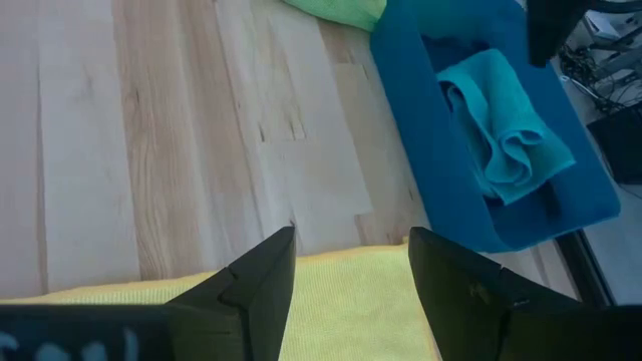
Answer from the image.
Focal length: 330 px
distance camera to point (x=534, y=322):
5.2 cm
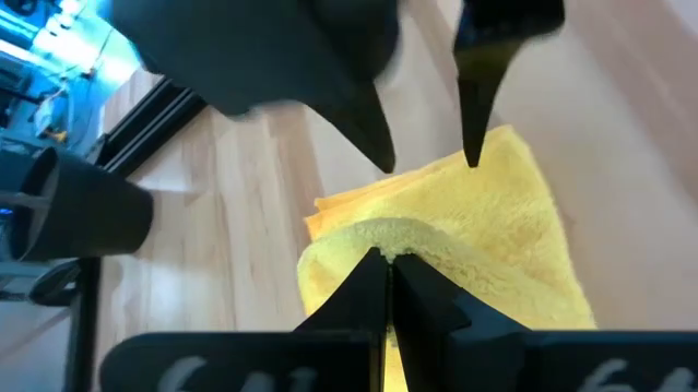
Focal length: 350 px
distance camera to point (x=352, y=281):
7.9 cm
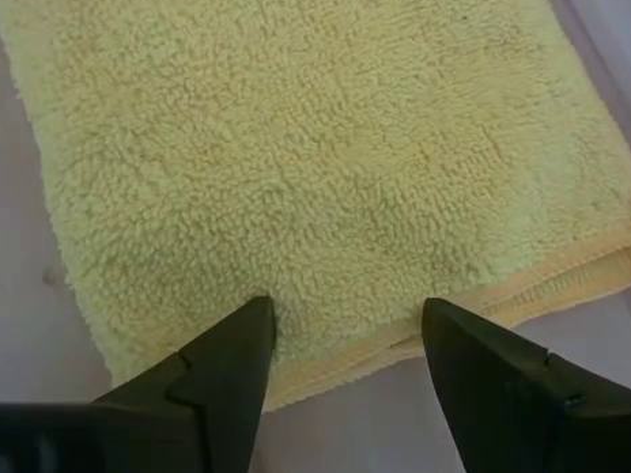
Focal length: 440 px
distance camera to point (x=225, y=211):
10.4 cm
